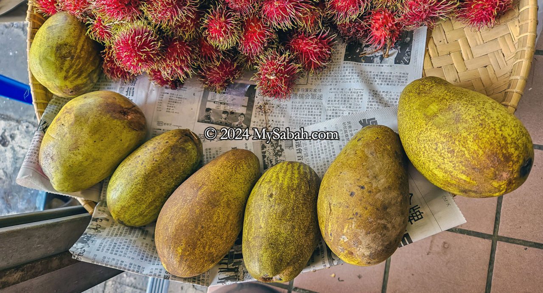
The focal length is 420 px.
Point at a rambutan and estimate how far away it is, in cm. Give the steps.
Position in the image: (136, 46)
Opposite edges: (128, 23), (144, 70)
Size in pixels = √((144 − 128)² + (70 − 23)²) = 50 px
Physical size ≈ 6.5 cm
Depth = focal length × physical size / size in pixels = 420 × 6.5 / 50 = 54.6 cm
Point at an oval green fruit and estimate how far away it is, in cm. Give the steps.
Position in the image: (366, 198)
Opposite edges: (355, 264), (378, 125)
Size in pixels = √((378 − 355)² + (264 − 125)²) = 141 px
Physical size ≈ 14.8 cm
Depth = focal length × physical size / size in pixels = 420 × 14.8 / 141 = 44.1 cm
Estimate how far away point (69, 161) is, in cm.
51.8
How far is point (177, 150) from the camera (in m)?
0.531
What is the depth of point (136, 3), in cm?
52.8
